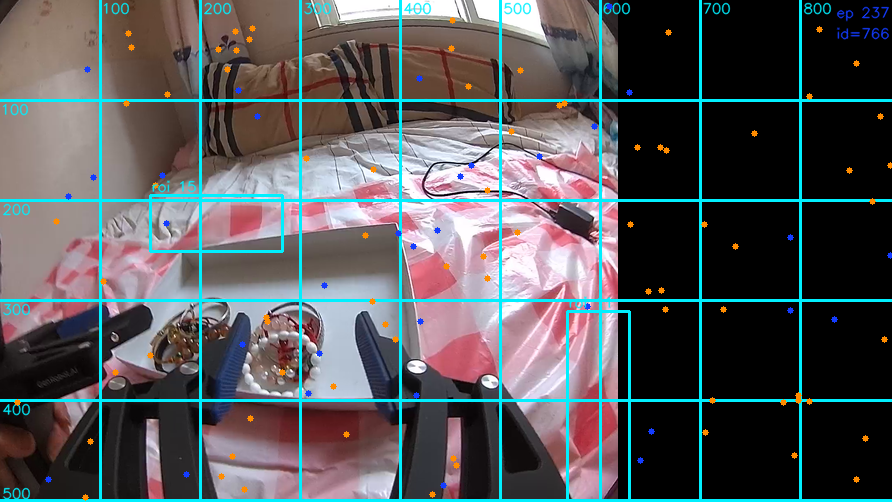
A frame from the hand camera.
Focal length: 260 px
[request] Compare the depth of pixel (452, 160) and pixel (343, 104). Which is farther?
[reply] pixel (343, 104)
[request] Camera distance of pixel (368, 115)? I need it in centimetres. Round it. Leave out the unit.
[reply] 72
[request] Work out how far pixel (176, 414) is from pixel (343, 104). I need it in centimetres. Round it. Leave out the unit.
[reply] 84
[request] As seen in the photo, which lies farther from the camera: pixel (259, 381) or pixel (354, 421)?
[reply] pixel (259, 381)
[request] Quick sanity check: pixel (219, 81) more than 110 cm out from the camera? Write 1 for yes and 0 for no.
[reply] 0
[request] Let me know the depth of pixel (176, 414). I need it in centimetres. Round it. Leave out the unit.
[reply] 5
